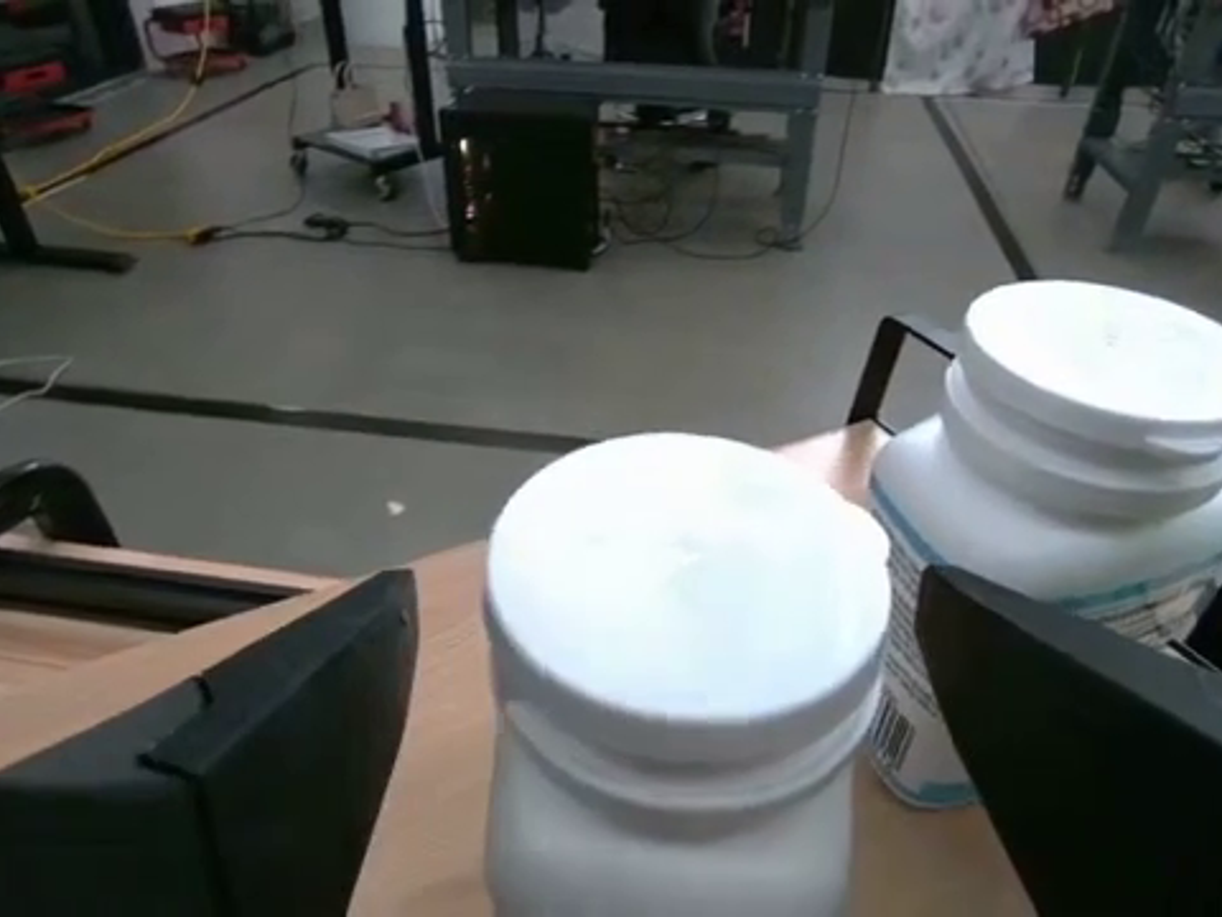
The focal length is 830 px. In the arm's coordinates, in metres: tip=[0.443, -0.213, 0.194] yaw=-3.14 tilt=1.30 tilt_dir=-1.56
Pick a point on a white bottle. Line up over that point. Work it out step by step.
White bottle: pixel (681, 668)
Going straight down, the gripper lands at: (683, 602)
Gap right in the image ≈ -0.003 m
Gap up in the image ≈ -0.025 m
Image right, in the arm's axes = (cos(yaw), sin(yaw)) = (cos(-3.14), sin(-3.14)) = (-1.000, -0.002)
Image up, in the arm's axes = (-sin(yaw), cos(yaw)) = (0.002, -1.000)
Move = gap right * image right + gap up * image up = -0.003 * (-1.000, -0.002) + (-0.025) * (0.002, -1.000) = (0.003, 0.025) m
Goal = tip + move = (0.443, -0.213) + (0.003, 0.025) = (0.446, -0.188) m
Length of the move = sqrt(0.003^2 + 0.025^2) = 0.025 m
Lined up before moving (within 0.02 m)? 0.025 >= 0.02, so no
